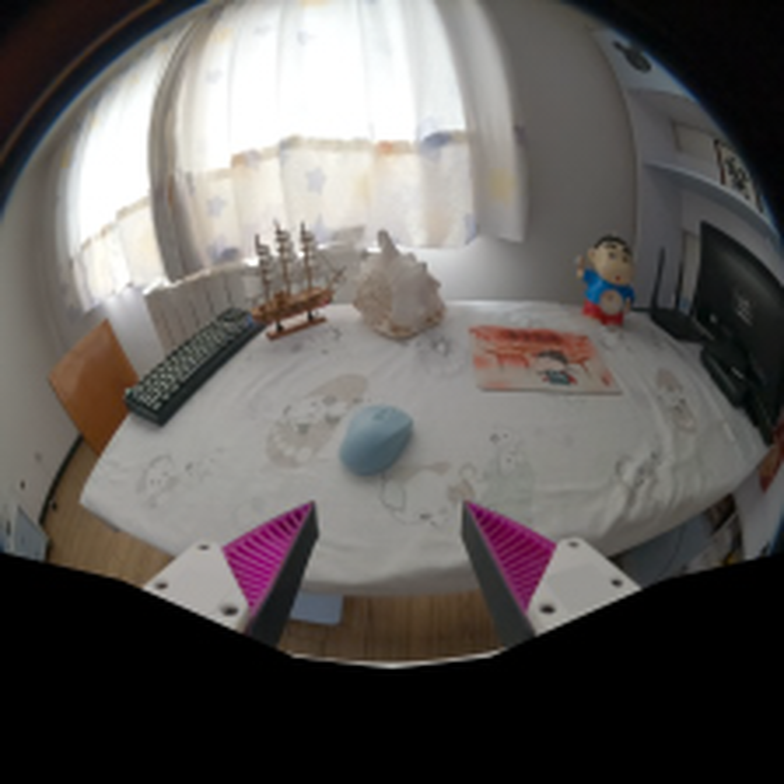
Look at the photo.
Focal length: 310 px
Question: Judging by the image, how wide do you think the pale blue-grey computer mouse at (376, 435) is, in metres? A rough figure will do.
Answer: 0.07 m

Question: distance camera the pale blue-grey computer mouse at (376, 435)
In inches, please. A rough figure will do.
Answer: 13 in

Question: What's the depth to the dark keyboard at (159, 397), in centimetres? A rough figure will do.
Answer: 39 cm

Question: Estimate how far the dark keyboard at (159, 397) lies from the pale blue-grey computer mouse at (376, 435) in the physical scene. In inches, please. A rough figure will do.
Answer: 14 in

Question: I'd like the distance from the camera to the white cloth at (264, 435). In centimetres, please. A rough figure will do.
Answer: 38 cm

